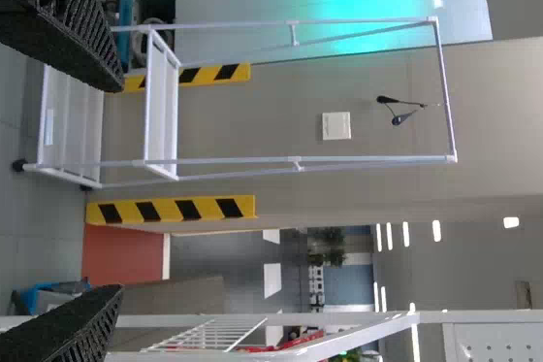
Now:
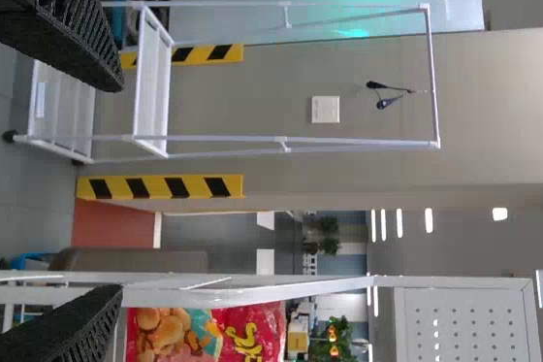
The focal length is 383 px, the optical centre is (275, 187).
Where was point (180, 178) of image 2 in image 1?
[191, 200]
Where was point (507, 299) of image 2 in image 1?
out of view
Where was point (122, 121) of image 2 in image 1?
[132, 145]
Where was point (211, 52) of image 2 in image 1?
[218, 72]
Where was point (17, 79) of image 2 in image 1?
[25, 107]
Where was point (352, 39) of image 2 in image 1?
[360, 54]
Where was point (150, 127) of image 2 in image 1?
[160, 151]
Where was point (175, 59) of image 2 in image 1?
[182, 81]
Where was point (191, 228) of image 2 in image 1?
[199, 247]
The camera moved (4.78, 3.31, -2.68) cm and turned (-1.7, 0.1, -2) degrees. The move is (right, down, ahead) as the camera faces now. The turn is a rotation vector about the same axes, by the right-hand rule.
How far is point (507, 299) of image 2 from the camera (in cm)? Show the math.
In image 1: out of view, so can't triangulate
Estimated depth ≈ 52.6 cm
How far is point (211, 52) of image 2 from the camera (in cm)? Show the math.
In image 1: (218, 72)
Lens distortion: small
Corrected for the turn = (218, 72) rotated by (1.7, -0.1, 2) degrees = (221, 58)
Shift in x = 221 - 211 = 10 px
Pixels from centre = 221 - 275 = -54 px
Depth = (focal length · move right - pixels from centre · move ahead) / shift = (383 · 4.78 - (-54) · (-2.68)) / 10 = (1830.74 - 144.72) / 10 = 1686.02 / 10 = 168.6 cm
